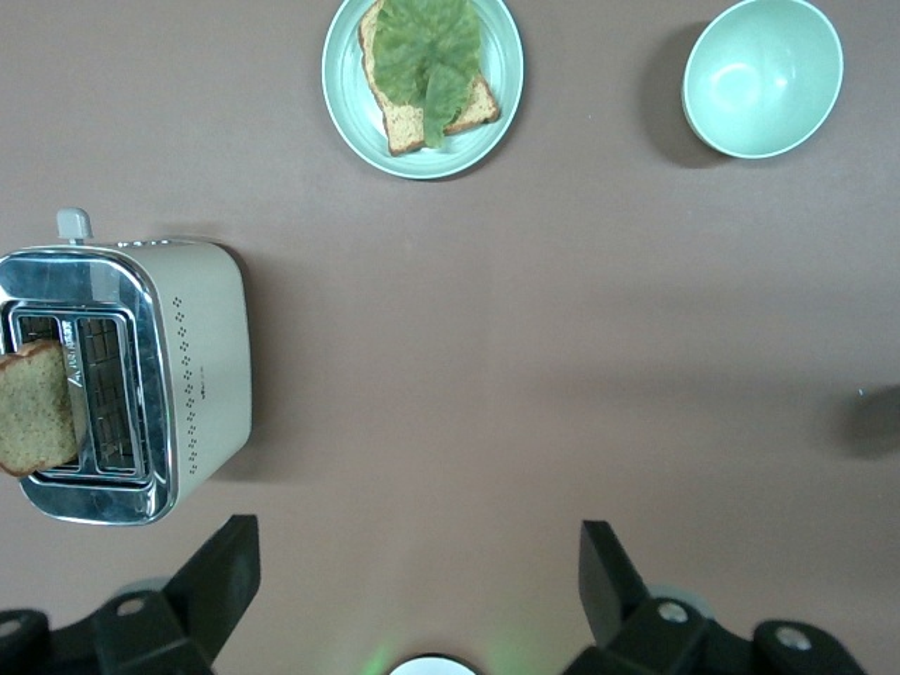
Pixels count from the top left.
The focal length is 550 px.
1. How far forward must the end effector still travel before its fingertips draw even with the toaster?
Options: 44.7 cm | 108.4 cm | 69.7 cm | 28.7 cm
28.7 cm
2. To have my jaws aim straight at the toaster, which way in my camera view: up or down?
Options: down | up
up
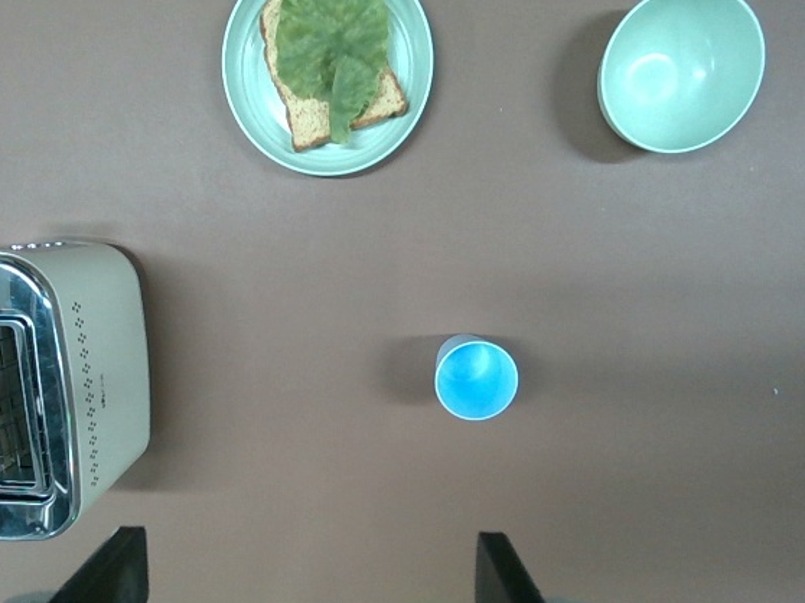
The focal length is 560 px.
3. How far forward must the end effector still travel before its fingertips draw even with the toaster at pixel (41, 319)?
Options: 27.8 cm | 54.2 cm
27.8 cm
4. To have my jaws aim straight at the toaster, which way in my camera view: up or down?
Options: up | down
up
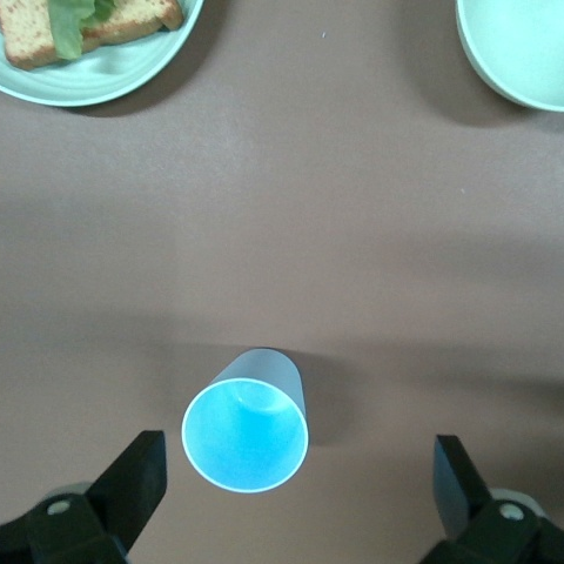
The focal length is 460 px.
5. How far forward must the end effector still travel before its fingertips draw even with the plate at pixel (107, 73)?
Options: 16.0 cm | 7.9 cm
16.0 cm
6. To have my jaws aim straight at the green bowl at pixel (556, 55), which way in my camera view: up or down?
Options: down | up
up
